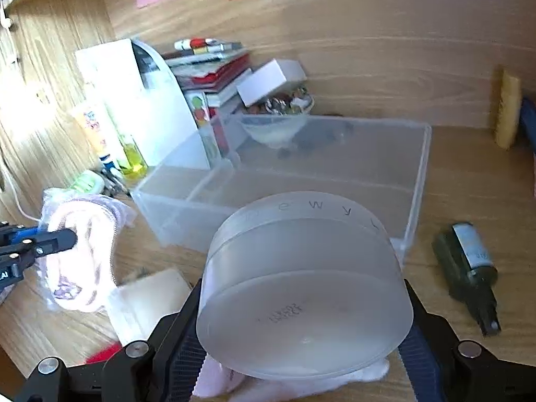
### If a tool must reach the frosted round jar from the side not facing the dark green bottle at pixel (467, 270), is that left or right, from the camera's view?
left

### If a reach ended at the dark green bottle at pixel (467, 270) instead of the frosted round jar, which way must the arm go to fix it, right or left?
left

